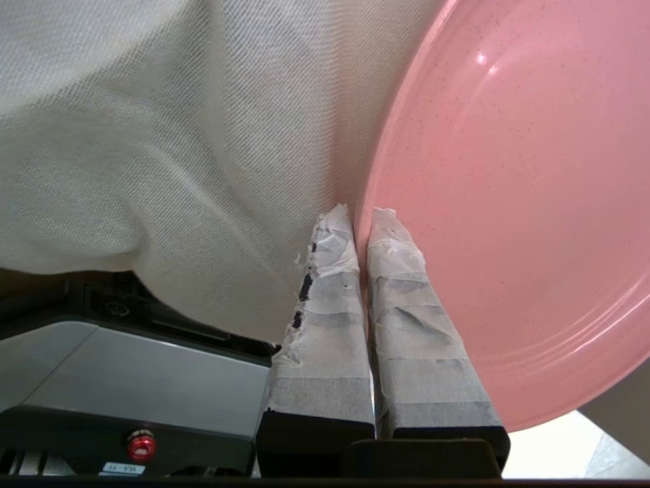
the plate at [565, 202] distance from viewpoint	18cm
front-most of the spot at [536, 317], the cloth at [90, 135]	The cloth at [90, 135]
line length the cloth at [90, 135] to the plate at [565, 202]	18cm
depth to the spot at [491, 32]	14cm
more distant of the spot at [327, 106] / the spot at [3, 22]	The spot at [327, 106]
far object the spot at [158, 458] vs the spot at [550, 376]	The spot at [158, 458]
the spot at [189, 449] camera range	46cm
